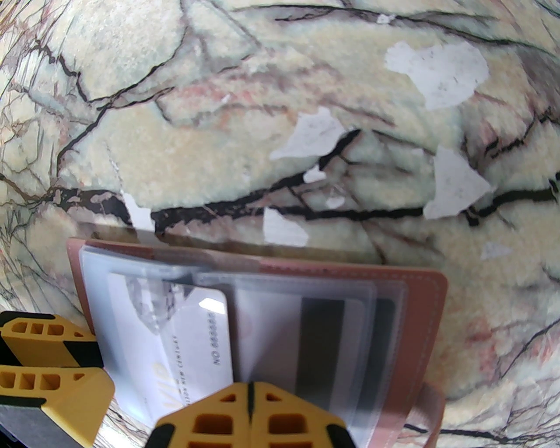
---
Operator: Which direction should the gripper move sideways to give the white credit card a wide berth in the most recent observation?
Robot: Right.
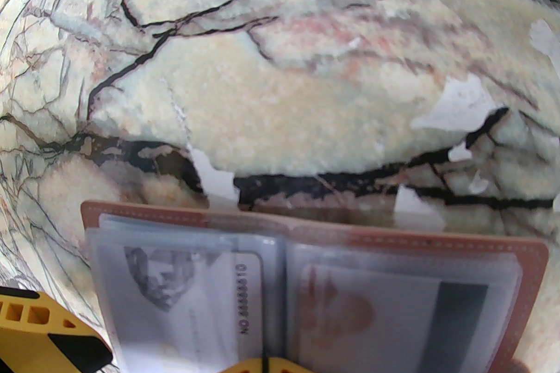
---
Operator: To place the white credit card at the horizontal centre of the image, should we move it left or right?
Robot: Right.
